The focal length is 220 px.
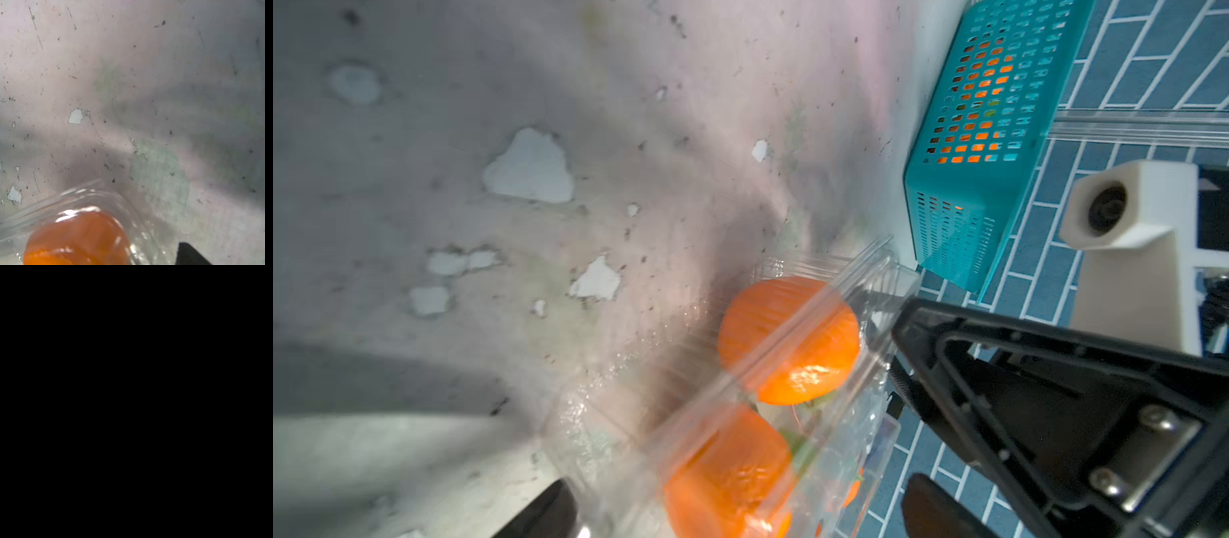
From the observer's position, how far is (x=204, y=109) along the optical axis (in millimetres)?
130

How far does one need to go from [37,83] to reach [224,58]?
0.116m

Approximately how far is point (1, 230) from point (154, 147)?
0.166 m

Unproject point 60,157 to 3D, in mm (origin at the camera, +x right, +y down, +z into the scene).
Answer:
(-54, 18, 156)

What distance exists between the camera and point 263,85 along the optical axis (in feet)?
0.403

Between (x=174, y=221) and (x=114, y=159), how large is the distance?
0.161 ft

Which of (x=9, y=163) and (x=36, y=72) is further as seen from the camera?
(x=9, y=163)

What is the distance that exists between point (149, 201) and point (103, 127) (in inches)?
2.06

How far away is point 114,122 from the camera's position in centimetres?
14.2

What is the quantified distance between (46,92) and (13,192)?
9.3 centimetres

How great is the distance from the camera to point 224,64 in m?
0.124

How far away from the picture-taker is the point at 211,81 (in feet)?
0.416

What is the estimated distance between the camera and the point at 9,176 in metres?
0.172

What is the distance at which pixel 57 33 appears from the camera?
140 millimetres

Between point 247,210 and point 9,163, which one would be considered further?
point 9,163

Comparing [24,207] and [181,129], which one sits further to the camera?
[24,207]

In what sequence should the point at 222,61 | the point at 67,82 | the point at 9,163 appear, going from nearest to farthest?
the point at 222,61, the point at 67,82, the point at 9,163

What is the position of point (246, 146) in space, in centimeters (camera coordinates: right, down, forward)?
(5.4, 0.6, 12.9)

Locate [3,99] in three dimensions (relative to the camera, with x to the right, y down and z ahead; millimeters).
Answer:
(-107, -26, 160)

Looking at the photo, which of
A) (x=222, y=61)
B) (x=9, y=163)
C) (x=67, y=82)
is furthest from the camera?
(x=9, y=163)

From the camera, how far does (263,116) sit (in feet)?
0.410

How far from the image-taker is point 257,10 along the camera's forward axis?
118 mm

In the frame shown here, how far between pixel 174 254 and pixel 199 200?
37mm
